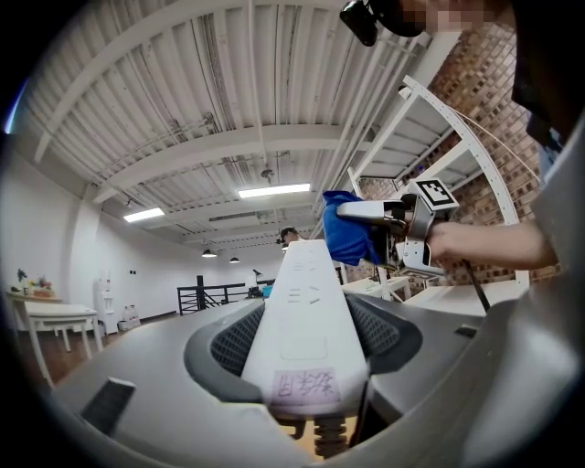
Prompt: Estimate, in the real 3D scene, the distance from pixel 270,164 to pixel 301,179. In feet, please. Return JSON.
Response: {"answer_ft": 2.6}

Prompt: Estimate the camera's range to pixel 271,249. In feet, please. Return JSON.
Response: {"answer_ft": 16.7}

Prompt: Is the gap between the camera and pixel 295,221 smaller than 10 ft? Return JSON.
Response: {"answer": false}

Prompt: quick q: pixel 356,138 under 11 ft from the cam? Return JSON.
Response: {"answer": true}

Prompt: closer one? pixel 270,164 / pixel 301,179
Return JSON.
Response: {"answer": "pixel 270,164"}

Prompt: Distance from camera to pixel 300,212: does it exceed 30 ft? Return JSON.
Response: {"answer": false}

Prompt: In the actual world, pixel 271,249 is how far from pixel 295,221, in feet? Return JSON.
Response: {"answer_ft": 4.8}

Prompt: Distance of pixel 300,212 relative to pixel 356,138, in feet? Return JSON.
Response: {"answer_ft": 9.1}

